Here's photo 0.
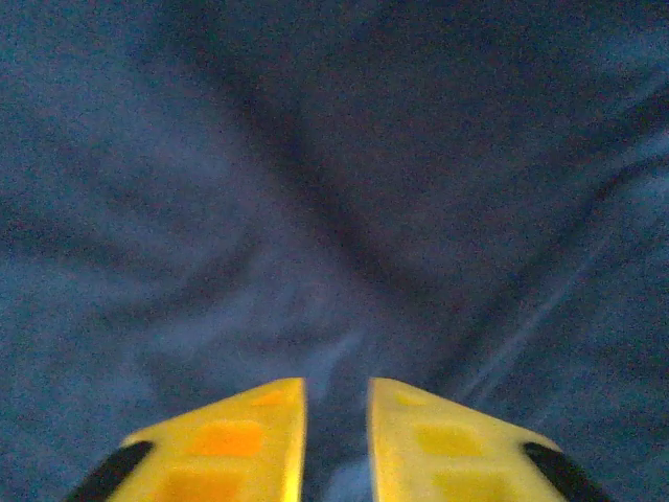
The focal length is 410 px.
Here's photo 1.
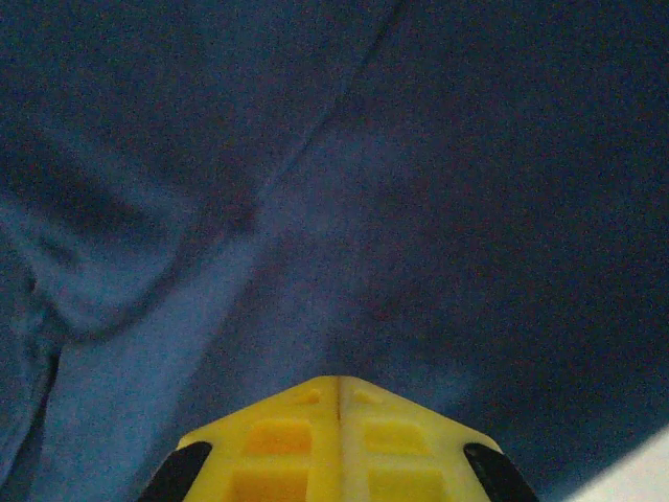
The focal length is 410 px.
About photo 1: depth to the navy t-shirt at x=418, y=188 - 3.9 inches
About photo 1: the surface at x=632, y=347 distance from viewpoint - 3.6 inches
